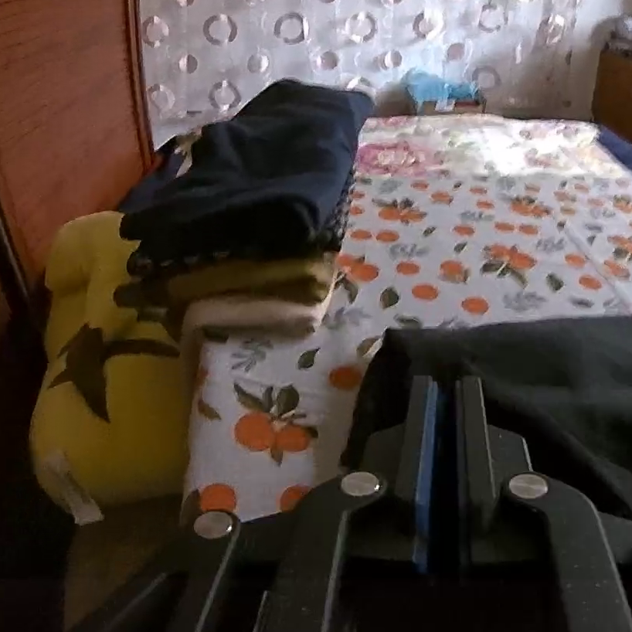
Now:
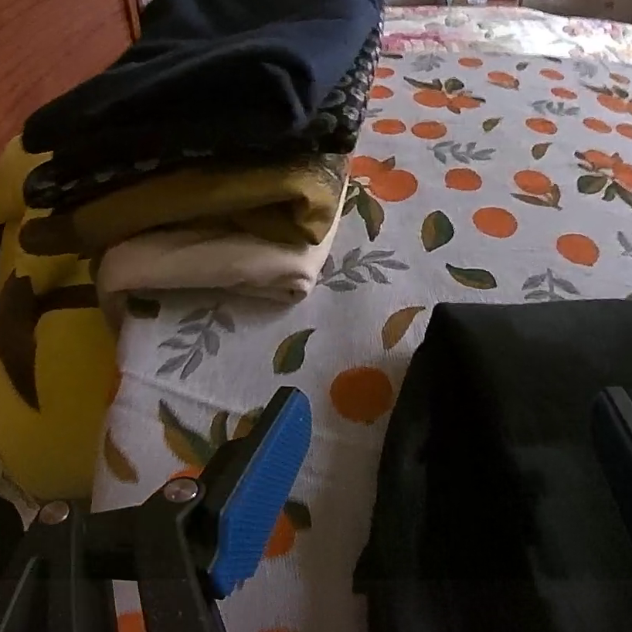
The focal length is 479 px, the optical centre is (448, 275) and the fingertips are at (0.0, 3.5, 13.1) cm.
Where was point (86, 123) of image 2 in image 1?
[178, 227]
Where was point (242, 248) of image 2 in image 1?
[277, 304]
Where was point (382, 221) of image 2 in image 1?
[357, 293]
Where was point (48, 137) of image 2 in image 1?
[143, 232]
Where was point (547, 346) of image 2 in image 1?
[442, 349]
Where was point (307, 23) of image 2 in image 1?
[311, 174]
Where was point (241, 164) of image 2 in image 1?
[277, 256]
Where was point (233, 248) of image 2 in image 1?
[272, 304]
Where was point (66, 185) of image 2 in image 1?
[163, 262]
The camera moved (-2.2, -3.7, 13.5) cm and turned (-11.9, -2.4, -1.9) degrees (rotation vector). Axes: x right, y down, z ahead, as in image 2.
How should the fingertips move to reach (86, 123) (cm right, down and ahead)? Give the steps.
Match in image 1: (178, 227)
Lens distortion: too large to triangulate
Depth by eye ≈ 14.8 cm
Right of the camera ≈ -14.9 cm
Down from the camera ≈ -6.3 cm
From the fingertips = (right, down, depth) − fingertips = (-14.9, -6.3, 14.8) − (0.0, 3.5, 13.1) = (-14.9, -9.8, 1.7) cm
If I closed now, would that point be between the fingertips? no
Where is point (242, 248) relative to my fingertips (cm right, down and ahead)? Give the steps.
Match in image 1: (277, 304)
Lens distortion: significant, but it mostly cancels in the depth
Without the rotation = (277, 304) rotated by (11.9, 2.4, 1.9) degrees = (299, 199)
Shift in x = 299 − 242 = 57 px
Pixels from centre = 299 − 448 = -149 px
Depth = (focal length × move right − pixels from centre × move ahead) ÷ shift = (479 × (-2.2) − (-149) × 13.5) ÷ 57 = (-1053.8 − (-2011.5)) ÷ 57 = 957.7 ÷ 57 = 16.8 cm
Right of the camera ≈ -7.8 cm
Down from the camera ≈ -1.0 cm
From the fingertips = (right, down, depth) − fingertips = (-7.8, -1.0, 16.8) − (0.0, 3.5, 13.1) = (-7.8, -4.5, 3.7) cm
If I closed now, would that point be between the fingertips? no
